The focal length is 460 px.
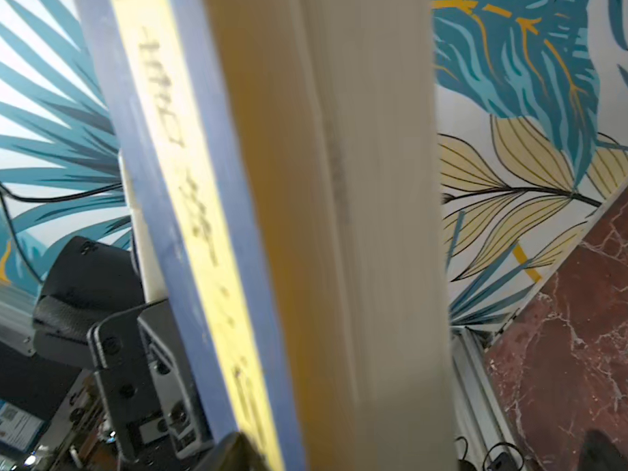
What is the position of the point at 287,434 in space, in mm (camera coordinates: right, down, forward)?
(-3, 29, 77)

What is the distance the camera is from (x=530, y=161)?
2.028ft

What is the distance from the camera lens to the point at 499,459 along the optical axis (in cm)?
56.6

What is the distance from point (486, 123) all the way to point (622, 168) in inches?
9.38

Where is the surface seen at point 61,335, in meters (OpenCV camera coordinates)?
(-0.140, 0.052, 0.308)

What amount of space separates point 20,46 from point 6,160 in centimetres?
13.4

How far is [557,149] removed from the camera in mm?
608

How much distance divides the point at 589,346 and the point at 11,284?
75.3cm

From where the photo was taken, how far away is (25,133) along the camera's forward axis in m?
0.614

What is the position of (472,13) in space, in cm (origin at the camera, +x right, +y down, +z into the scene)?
(20.0, -26.1, 53.2)

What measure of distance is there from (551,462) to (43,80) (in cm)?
70.5

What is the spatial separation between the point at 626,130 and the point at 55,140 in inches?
29.91

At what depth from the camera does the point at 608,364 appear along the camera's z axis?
1.583 ft

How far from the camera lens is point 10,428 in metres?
0.766

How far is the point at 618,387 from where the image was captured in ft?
1.517

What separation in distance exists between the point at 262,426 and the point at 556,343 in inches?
23.13

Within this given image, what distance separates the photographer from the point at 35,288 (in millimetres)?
716

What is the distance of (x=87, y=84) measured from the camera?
0.583 m
